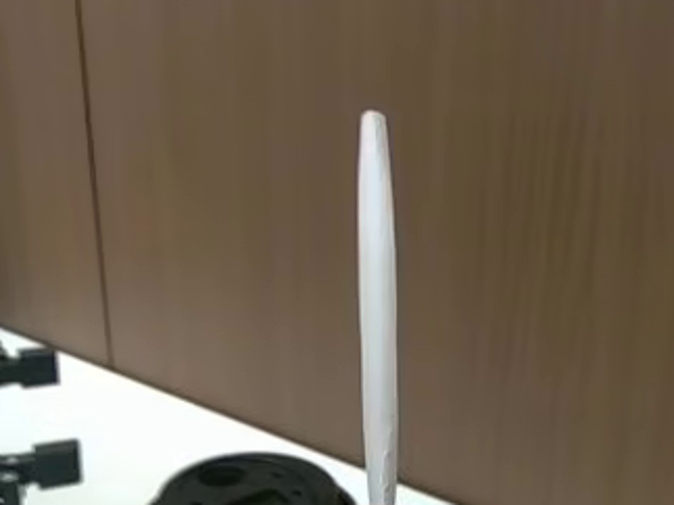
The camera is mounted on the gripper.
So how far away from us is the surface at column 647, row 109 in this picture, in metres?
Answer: 0.39 m, roughly.
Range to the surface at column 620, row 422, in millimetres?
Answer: It's about 425 mm away.
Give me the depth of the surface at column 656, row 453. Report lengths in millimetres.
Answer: Estimated at 416 mm.
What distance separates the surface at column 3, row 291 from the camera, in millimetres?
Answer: The depth is 783 mm.
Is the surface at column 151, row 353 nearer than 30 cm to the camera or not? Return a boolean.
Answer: false
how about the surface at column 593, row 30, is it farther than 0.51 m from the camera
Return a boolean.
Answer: false
